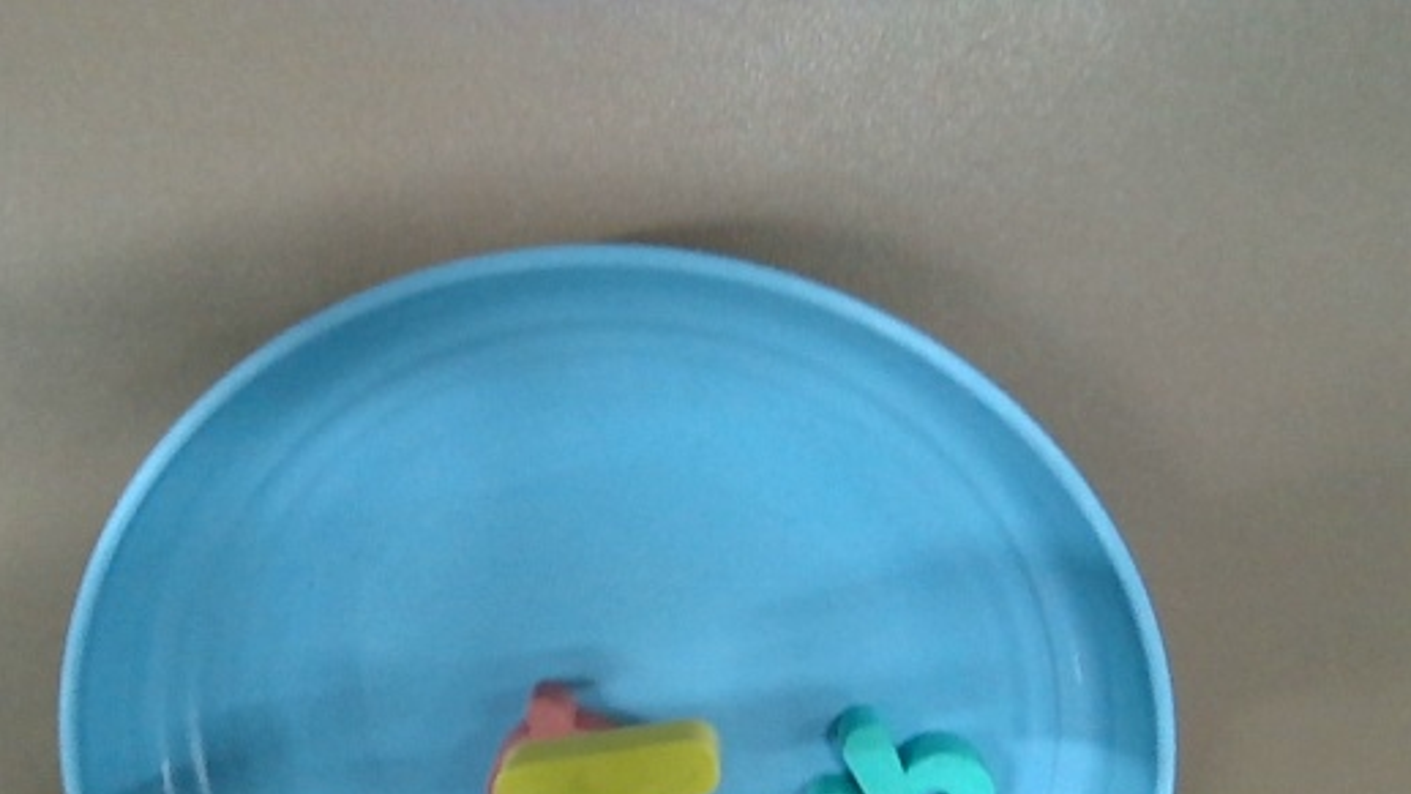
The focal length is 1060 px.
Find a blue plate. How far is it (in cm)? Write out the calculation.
Location: (672, 478)
Opposite edges: (73, 626), (1151, 612)
Size in pixels = √((1151 − 73)² + (626 − 612)²) = 1078 px
Actual size ≈ 18.1 cm
Depth = focal length × actual size ÷ size in pixels = 1060 × 18.1 ÷ 1078 = 17.8 cm
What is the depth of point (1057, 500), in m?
0.173
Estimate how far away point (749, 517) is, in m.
0.192
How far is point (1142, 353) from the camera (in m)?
0.188
